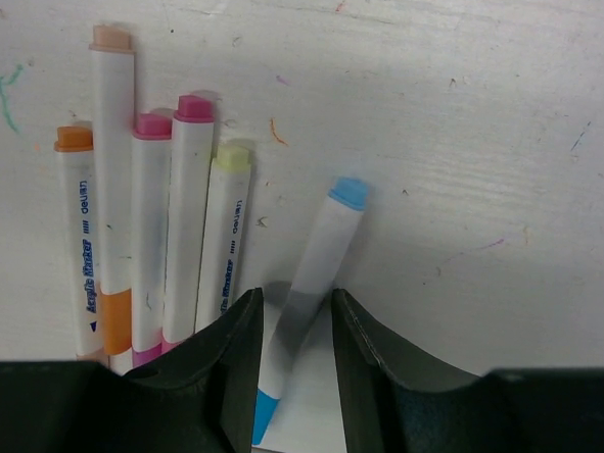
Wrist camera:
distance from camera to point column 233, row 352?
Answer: 3.5 inches.
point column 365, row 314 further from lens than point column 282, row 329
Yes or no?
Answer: No.
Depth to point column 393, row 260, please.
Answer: 5.7 inches.
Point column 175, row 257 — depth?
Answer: 5.7 inches.
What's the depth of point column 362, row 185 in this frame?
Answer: 5.3 inches.
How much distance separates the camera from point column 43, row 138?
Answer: 5.7 inches.
